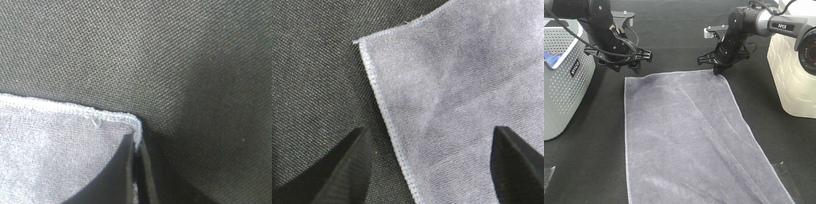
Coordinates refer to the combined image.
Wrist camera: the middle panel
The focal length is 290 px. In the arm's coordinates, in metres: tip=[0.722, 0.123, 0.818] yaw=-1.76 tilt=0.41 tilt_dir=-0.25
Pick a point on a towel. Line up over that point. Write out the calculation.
Towel: at (509, 73)
Spot straight below the gripper: (424, 121)
Gap right in the image ~ 0.061 m
Gap up in the image ~ 0.036 m
Image right, in the arm's axes = (cos(yaw), sin(yaw)) = (cos(-1.76), sin(-1.76)) = (-0.188, -0.982)
Image up, in the arm's axes = (-sin(yaw), cos(yaw)) = (0.982, -0.188)
Move = gap right * image right + gap up * image up = 0.061 * (-0.188, -0.982) + 0.036 * (0.982, -0.188) = (0.024, -0.067) m
Goal = tip + move = (0.722, 0.123) + (0.024, -0.067) = (0.746, 0.056) m
Length of the move = sqrt(0.024**2 + (-0.067)**2) = 0.071 m
Lined up already (within 0.02 m)? 0.071 >= 0.02, so no
